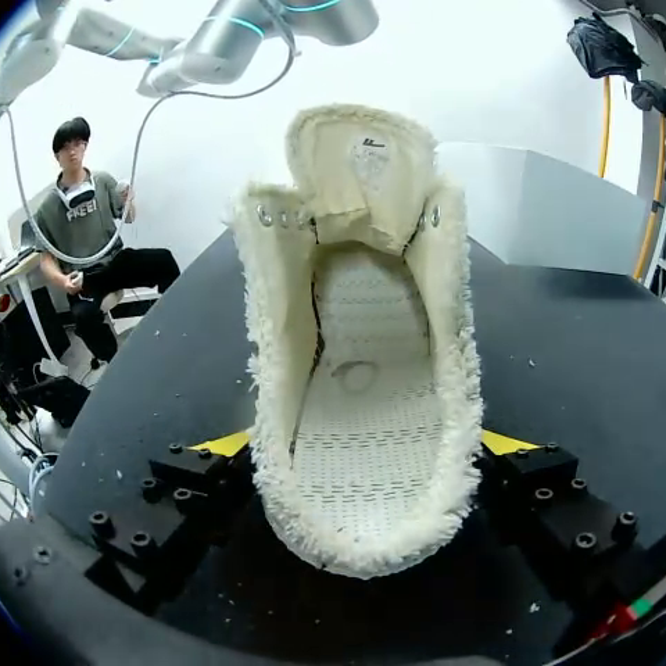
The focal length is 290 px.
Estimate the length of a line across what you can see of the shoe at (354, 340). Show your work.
Real size: about 7.3 cm
Endpoints: (254, 349), (473, 331)
Size in the image = sqrt((473 - 254)^2 + (349 - 331)^2) = 220 px
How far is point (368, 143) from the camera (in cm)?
13.7
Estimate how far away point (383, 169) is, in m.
0.14
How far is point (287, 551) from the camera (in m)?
0.08
